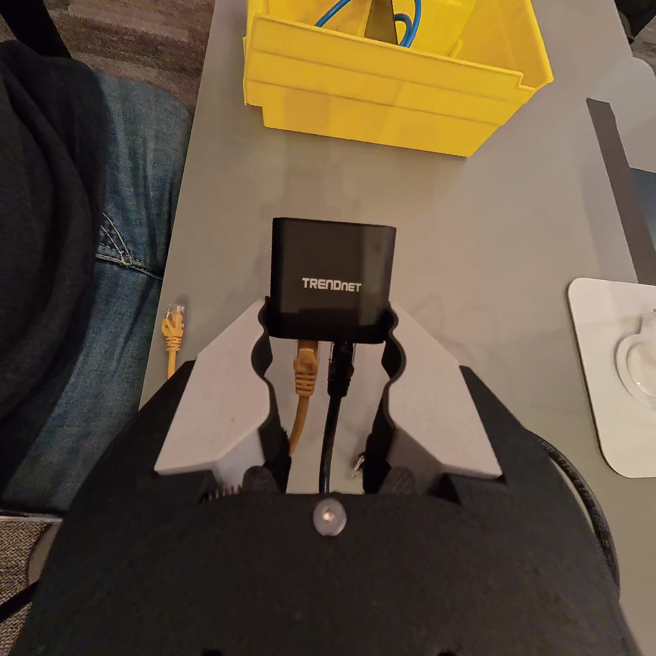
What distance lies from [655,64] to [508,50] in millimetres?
2948

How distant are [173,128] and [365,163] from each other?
0.713 ft

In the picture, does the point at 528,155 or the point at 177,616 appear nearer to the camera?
the point at 177,616

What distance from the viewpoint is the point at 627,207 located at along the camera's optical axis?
401 mm

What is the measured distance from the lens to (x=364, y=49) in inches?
9.37

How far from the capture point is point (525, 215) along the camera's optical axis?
1.181 feet

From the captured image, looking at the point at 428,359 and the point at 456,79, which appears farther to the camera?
the point at 456,79

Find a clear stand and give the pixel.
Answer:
[617,369]

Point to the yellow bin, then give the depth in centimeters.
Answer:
(376,103), 28.6 centimeters

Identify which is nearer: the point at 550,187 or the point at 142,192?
the point at 142,192

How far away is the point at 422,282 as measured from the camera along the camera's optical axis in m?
0.305

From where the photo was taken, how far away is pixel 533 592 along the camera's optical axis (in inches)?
1.63

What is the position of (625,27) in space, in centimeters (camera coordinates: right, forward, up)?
(74.4, 68.9, 75.3)

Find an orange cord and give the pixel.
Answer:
[305, 372]

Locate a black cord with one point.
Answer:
[340, 376]

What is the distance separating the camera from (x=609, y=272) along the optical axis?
1.187 feet

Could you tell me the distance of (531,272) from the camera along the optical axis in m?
0.338

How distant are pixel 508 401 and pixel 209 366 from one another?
0.309 meters

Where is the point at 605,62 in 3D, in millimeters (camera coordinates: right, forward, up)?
(495, 490, 473)

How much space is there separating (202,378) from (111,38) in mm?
1828

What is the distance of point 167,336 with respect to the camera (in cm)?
23.2

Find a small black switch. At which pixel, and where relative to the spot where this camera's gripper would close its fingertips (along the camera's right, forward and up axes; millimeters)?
(331, 273), offset (1, -37, 8)

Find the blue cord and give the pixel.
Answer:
(408, 21)
